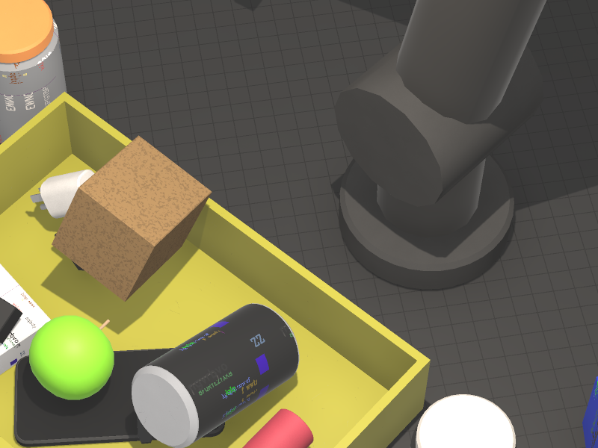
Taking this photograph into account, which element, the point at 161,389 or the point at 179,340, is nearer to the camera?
the point at 161,389

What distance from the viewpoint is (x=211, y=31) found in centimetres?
162.2

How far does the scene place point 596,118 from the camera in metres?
1.575

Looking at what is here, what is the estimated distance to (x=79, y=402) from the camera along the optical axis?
4.588ft

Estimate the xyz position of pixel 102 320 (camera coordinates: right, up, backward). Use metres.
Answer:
(-0.155, -0.077, -1.449)

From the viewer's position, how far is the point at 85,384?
1356 mm

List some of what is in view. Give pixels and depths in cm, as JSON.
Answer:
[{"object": "can", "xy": [214, 375], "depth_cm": 132.3}]

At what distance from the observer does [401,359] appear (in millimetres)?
1368

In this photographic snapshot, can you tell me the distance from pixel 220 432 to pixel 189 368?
96mm

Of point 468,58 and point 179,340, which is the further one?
point 179,340

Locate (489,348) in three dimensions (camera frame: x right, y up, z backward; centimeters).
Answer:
(15.1, -9.8, -144.4)

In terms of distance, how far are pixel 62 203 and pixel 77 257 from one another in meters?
0.079

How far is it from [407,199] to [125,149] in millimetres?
218

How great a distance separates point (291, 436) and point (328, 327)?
102mm

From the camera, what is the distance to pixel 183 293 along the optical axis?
1.465 m

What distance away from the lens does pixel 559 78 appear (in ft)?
5.245

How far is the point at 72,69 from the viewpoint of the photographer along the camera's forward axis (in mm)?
1595

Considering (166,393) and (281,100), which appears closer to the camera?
(166,393)
